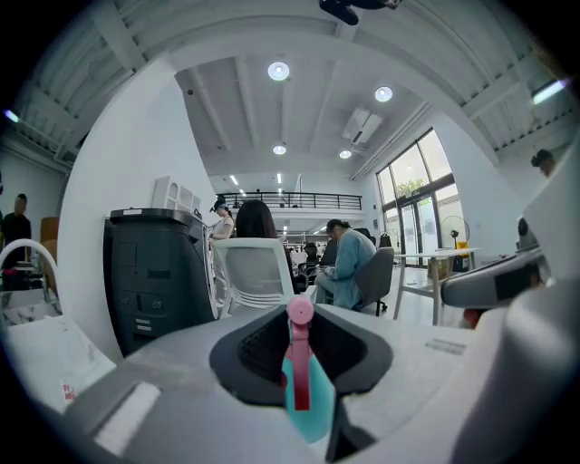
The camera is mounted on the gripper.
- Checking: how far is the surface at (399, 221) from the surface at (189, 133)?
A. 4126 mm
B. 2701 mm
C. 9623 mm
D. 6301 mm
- D
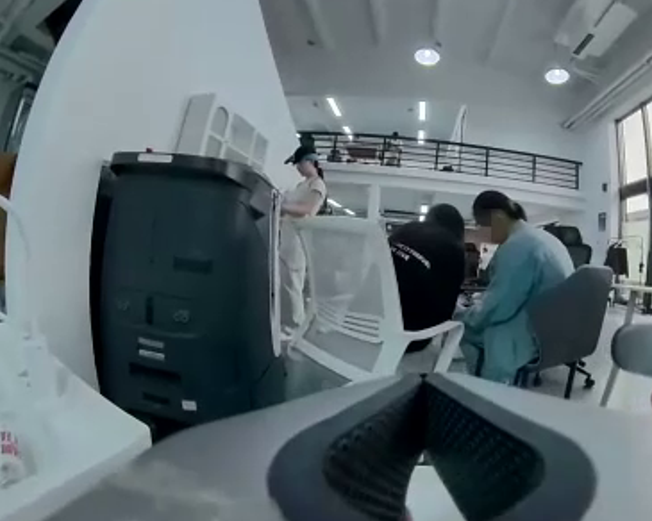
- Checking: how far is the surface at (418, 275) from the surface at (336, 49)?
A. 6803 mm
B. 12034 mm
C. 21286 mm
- A
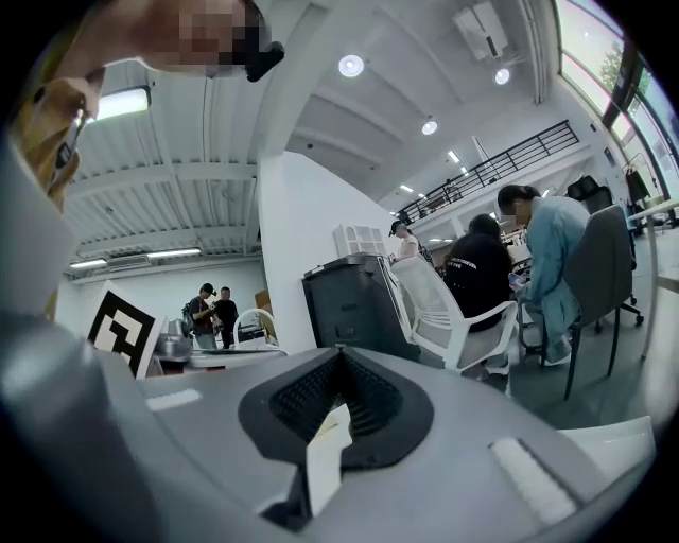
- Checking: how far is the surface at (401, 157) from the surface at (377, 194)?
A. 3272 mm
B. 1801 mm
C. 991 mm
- B
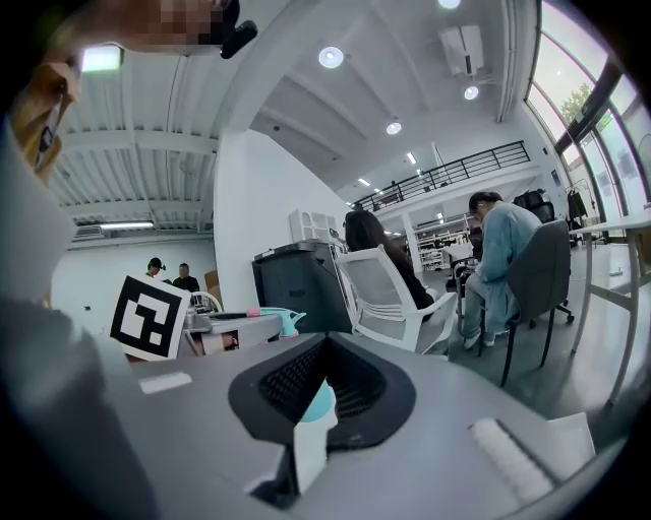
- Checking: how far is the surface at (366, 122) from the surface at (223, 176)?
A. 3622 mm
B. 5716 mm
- B
